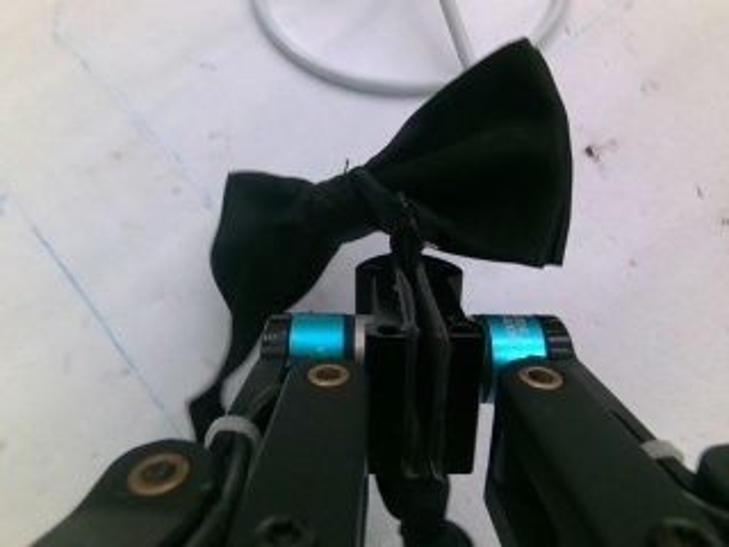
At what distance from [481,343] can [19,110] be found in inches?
8.38

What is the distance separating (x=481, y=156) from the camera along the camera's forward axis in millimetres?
96

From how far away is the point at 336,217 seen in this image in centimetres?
11.7

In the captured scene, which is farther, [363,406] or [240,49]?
[240,49]

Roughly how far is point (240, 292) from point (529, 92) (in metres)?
0.10

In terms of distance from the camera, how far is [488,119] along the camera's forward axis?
0.10 metres

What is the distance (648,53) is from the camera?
0.655 feet

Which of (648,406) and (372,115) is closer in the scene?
(648,406)

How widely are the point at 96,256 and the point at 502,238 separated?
145 mm

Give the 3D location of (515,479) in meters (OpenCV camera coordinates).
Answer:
(0.022, 0.030, 0.072)

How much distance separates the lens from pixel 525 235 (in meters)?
0.10

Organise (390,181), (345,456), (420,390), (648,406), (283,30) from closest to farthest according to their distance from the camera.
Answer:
(345,456) < (420,390) < (390,181) < (648,406) < (283,30)

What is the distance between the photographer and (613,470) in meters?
0.06

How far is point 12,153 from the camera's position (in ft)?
0.63

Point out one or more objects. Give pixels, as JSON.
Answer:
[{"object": "black bow tie", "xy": [443, 181]}]

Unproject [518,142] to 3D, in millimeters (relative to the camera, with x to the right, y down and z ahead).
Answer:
(29, -25, 93)

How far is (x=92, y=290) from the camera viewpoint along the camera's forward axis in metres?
0.17

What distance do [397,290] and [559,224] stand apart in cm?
3.4
